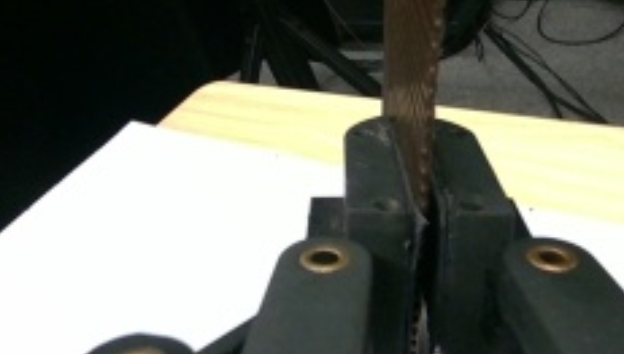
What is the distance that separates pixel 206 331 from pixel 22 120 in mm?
987

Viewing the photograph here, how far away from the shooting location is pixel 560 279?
69 mm

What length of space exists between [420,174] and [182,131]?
509 mm

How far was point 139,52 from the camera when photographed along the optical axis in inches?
53.64

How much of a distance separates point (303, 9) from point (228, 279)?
1304mm

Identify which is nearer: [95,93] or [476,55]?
[95,93]

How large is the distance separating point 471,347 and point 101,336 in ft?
1.096

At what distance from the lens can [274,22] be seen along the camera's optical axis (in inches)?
58.55

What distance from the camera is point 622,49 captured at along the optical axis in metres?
1.378

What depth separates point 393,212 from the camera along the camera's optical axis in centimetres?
8.2

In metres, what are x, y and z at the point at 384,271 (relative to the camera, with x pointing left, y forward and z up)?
(-0.010, 0.082, -0.013)

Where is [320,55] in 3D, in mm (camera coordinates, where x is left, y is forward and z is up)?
(-23, 1530, 321)

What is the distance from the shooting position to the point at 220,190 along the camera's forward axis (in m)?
0.440

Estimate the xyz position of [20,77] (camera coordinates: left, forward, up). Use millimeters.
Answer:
(558, 1155, 194)

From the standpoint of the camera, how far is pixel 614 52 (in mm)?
1384

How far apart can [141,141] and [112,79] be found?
854 mm

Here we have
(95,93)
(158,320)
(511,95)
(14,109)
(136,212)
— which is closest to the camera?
(158,320)

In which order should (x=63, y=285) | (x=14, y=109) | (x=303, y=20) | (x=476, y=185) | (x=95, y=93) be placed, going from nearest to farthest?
(x=476, y=185)
(x=63, y=285)
(x=14, y=109)
(x=95, y=93)
(x=303, y=20)

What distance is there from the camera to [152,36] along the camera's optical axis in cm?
138.7

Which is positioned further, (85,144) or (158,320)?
(85,144)

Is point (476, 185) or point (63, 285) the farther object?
point (63, 285)

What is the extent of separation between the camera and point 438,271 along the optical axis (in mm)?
82

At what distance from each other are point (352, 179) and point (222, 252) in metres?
0.307
